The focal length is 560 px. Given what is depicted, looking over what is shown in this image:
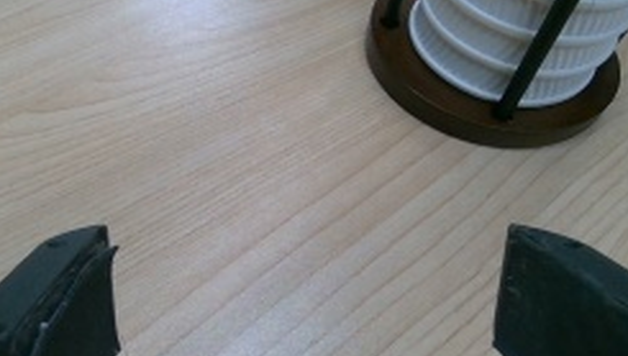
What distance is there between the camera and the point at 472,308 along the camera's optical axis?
0.186m

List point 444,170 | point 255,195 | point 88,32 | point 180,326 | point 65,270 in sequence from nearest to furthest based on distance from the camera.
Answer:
point 65,270 < point 180,326 < point 255,195 < point 444,170 < point 88,32

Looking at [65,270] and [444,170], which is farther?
[444,170]

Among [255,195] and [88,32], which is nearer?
[255,195]

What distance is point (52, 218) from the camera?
18.3cm

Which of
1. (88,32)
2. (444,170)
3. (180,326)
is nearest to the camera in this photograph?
(180,326)

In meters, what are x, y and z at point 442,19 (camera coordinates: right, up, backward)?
(0.048, 0.060, -0.225)

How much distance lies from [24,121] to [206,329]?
0.113 metres

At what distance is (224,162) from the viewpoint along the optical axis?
0.209m

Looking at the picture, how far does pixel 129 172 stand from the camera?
0.655ft

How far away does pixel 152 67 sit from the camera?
9.23 inches

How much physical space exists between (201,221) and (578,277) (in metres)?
0.134

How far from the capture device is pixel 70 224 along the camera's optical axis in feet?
0.601

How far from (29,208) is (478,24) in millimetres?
173

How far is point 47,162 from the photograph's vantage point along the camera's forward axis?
197 mm

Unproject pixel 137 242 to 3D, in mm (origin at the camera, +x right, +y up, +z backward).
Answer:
(-60, -22, -183)

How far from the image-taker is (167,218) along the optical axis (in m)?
0.190

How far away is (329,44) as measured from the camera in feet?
0.847

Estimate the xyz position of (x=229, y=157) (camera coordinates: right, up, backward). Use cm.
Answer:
(-3.2, 0.8, -21.1)

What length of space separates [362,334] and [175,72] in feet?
0.437

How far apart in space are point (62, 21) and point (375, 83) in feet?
0.465

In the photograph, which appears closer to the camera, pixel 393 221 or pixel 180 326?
pixel 180 326

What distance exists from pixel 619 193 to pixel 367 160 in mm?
97
